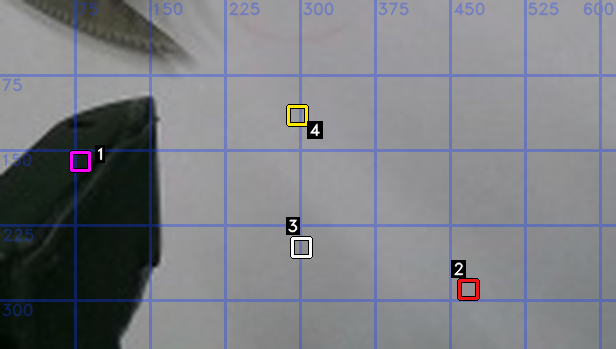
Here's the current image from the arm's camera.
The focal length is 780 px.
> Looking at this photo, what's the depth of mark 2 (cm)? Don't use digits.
Fifteen centimetres
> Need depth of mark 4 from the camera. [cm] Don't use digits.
Eighteen centimetres
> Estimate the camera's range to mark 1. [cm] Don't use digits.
Eight centimetres
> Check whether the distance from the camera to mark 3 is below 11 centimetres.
No
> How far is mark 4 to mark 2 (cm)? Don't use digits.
Six centimetres
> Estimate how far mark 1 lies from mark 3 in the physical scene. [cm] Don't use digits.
Eight centimetres
